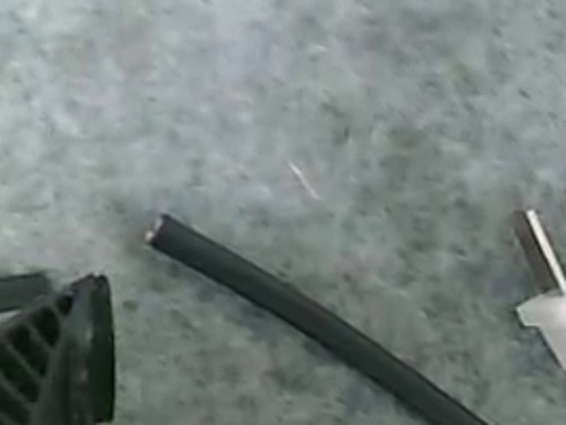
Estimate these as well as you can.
depth at the spot at (402, 60) (millimetres): 172
depth at the spot at (507, 22) (millimetres): 179
depth at the spot at (13, 394) (millimetres): 104
